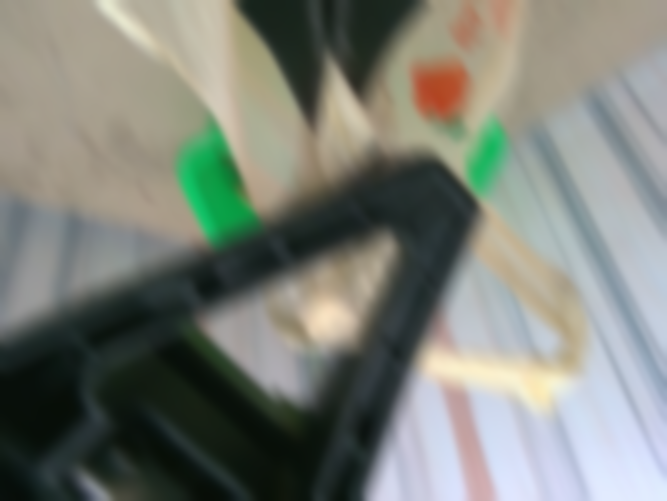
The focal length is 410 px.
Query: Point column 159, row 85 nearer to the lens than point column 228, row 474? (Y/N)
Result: N.
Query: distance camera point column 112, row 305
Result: In this image, the depth of point column 112, row 305 is roughly 2.5 in.
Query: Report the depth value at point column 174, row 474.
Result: The depth of point column 174, row 474 is 2.7 in.
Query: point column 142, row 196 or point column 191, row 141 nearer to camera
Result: Comparing point column 142, row 196 and point column 191, row 141, the smaller distance from the camera belongs to point column 191, row 141.
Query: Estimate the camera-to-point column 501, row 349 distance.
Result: From the lens, point column 501, row 349 is about 23.9 in away.
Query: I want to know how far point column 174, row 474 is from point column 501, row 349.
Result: As the crow flies, point column 174, row 474 to point column 501, row 349 is 24.1 in.
